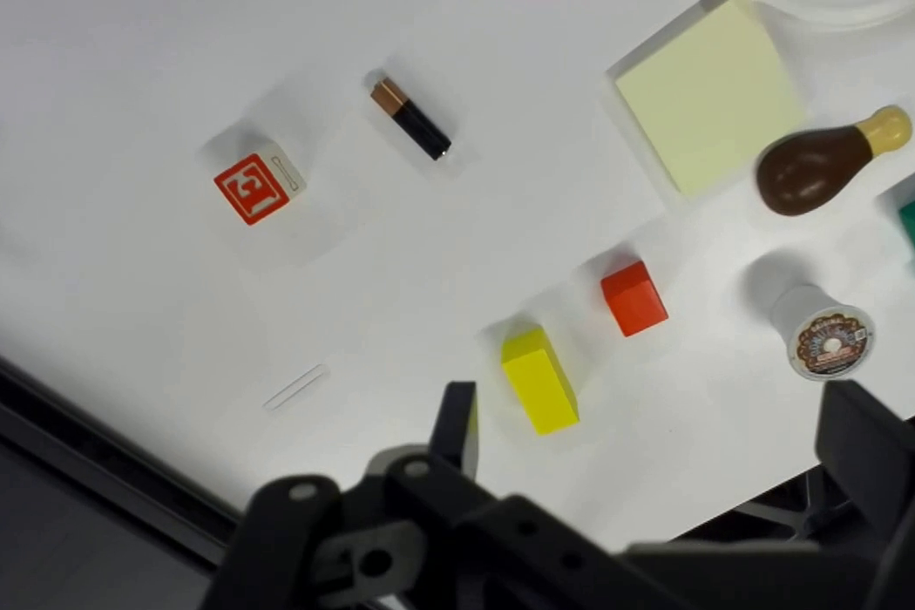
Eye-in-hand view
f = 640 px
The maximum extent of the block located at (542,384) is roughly 68 millimetres.
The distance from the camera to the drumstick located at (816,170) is 351 millimetres.
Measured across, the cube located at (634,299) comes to 28 millimetres.
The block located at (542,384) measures 34 millimetres across.
